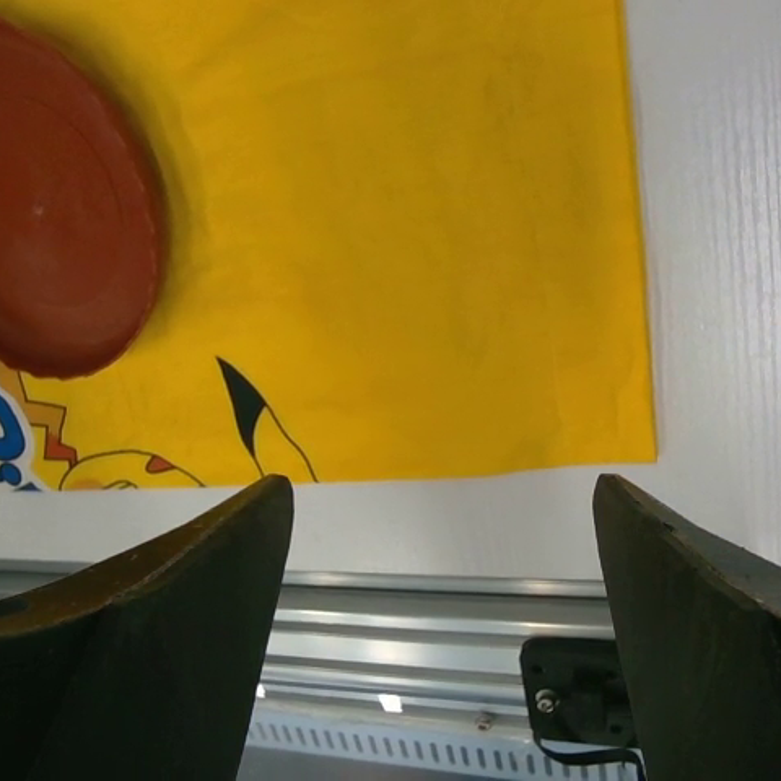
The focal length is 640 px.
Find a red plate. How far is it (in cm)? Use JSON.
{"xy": [34, 179], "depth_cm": 31.7}
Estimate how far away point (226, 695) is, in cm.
10.5
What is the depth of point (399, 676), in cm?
39.8
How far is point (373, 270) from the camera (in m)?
0.294
